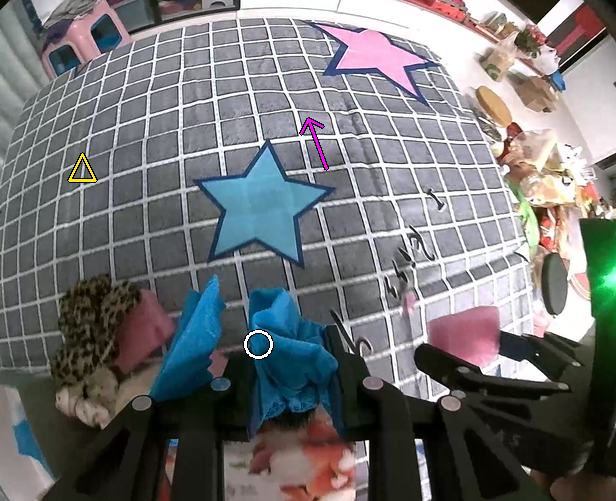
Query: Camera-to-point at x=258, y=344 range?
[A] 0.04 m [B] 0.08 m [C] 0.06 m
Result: [B]
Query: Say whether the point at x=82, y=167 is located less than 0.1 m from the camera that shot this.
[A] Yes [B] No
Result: [B]
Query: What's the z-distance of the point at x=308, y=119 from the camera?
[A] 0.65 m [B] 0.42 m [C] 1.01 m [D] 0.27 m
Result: [D]
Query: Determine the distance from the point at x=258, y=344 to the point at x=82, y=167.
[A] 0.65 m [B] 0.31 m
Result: [B]
